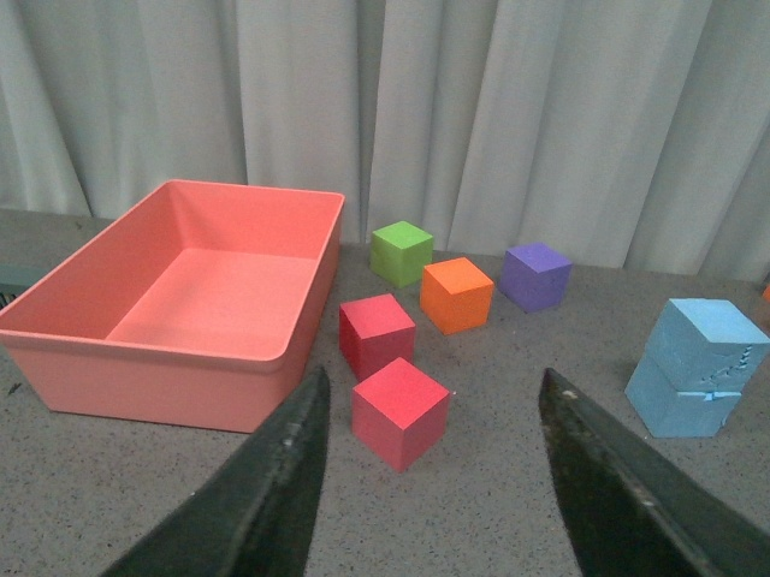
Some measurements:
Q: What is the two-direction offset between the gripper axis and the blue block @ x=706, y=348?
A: right by 10.0 inches; down by 6.3 inches
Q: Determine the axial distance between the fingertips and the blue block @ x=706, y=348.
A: 9.3 inches
